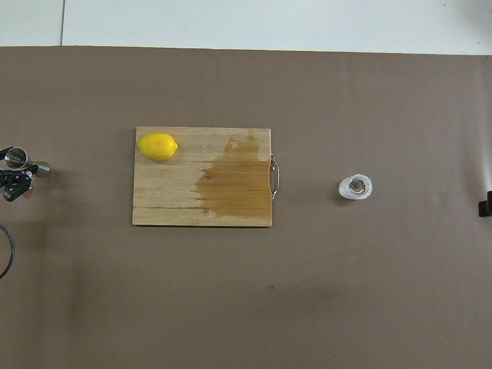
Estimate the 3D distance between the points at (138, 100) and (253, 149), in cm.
31.9
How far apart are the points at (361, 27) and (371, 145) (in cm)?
32.3
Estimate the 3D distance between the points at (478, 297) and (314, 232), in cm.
41.8
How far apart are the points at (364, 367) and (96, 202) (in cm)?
74.3
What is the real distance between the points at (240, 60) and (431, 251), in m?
0.67
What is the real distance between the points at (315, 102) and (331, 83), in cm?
6.6
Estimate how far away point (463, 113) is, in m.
0.91
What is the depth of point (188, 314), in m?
0.84
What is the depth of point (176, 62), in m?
0.93
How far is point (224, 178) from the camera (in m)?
0.86
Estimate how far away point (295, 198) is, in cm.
88.4
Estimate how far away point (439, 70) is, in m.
0.93
